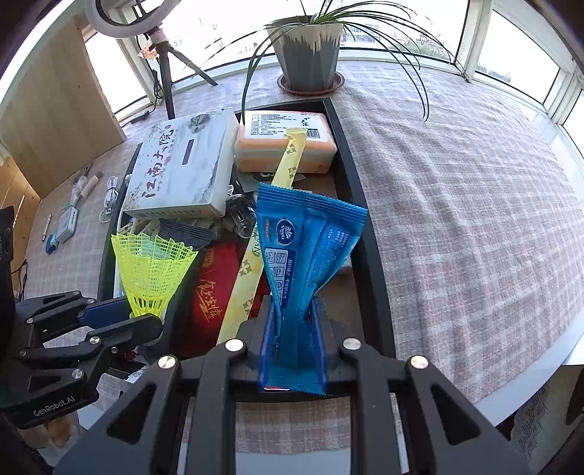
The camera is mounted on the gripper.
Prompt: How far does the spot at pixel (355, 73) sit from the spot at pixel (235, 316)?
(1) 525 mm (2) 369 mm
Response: (1) 525 mm

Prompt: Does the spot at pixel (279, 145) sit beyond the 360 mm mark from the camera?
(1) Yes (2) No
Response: (2) No

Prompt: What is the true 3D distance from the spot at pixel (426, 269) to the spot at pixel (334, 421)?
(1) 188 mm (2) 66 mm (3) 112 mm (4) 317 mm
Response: (1) 188 mm

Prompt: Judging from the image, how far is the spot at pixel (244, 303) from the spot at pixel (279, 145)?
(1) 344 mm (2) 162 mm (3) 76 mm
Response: (2) 162 mm

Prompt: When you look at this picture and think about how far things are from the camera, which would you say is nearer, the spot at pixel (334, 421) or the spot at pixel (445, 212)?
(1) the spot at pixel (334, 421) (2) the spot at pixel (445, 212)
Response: (1) the spot at pixel (334, 421)

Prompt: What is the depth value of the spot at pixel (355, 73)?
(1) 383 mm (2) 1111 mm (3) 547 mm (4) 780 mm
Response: (1) 383 mm

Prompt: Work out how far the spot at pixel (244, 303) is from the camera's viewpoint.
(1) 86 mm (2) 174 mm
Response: (2) 174 mm

